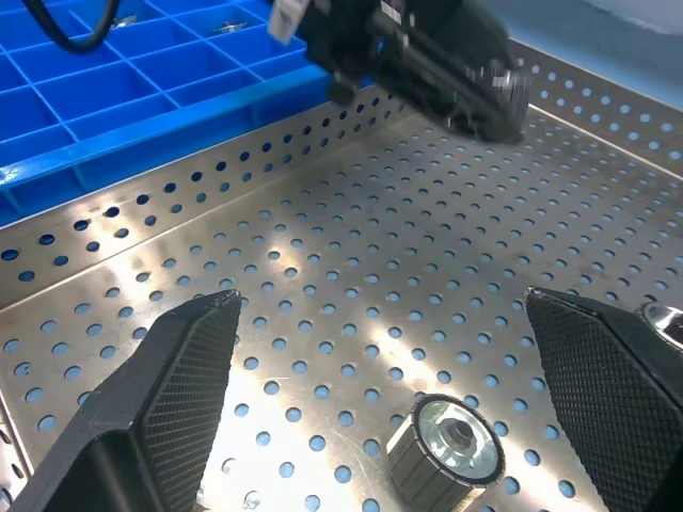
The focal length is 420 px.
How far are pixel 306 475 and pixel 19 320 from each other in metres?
0.16

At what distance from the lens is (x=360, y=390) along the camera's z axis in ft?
0.63

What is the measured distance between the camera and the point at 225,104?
0.778 feet

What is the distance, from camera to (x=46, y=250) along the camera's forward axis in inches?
8.16

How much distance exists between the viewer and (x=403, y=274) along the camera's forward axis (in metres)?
0.24

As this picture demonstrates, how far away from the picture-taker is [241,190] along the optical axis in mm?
273

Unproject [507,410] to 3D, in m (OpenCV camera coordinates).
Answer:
(0.079, 0.071, 0.190)

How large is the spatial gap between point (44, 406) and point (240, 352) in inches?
3.32

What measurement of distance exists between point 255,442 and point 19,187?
154mm

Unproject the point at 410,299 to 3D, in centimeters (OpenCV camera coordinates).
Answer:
(4.2, 2.4, 22.8)

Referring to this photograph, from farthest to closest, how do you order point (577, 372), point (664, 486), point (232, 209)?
1. point (232, 209)
2. point (577, 372)
3. point (664, 486)

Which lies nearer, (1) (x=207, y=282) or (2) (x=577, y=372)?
(2) (x=577, y=372)

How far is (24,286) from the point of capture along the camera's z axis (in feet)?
0.69

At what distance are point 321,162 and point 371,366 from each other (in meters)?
0.16

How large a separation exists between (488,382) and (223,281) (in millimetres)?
145

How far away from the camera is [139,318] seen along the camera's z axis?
211 millimetres

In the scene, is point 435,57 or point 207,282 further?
point 207,282

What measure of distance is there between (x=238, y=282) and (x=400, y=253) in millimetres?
95

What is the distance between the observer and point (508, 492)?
168 millimetres

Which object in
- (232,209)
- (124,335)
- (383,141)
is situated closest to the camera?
(124,335)

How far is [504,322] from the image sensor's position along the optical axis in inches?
8.81

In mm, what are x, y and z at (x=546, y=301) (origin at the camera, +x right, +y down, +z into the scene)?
(48, 11, 93)

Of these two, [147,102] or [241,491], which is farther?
[147,102]
